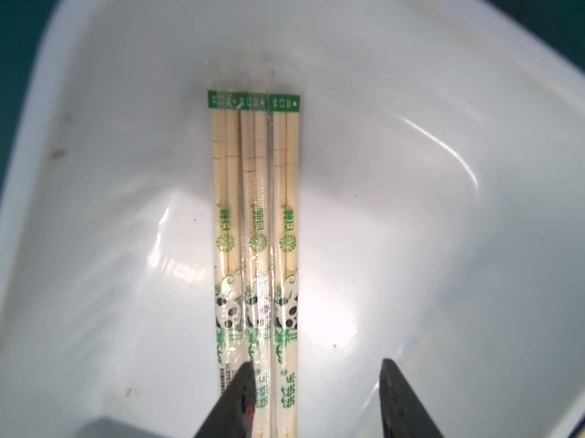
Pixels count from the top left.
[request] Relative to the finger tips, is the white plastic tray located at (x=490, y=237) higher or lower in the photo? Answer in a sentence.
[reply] The white plastic tray located at (x=490, y=237) is higher in the photo.
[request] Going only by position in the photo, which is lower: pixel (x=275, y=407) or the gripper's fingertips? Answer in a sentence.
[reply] In the photo, pixel (x=275, y=407) appears lower than the gripper's fingertips.
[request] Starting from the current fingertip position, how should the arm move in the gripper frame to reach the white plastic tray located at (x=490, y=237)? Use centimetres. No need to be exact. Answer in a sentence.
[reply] The three-part move needed to put the fingertips on the white plastic tray located at (x=490, y=237) is 8cm to the right, 0cm up and 6cm forward.
